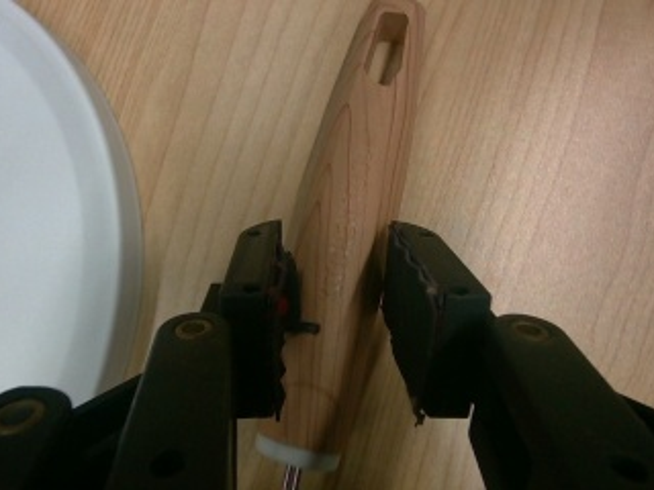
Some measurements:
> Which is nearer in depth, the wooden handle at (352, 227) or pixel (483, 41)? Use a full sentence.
In the depth comparison of the wooden handle at (352, 227) and pixel (483, 41), the closer one is the wooden handle at (352, 227).
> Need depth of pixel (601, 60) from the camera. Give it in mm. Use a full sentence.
Along the camera's viewing axis, pixel (601, 60) is 127 millimeters out.
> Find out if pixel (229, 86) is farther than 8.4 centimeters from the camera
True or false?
True
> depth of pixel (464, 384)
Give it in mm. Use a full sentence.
The camera is separated from pixel (464, 384) by 76 millimeters.
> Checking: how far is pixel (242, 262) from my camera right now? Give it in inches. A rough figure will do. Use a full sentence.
In camera coordinates, pixel (242, 262) has a depth of 3 inches.
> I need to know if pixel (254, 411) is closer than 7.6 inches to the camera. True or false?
True
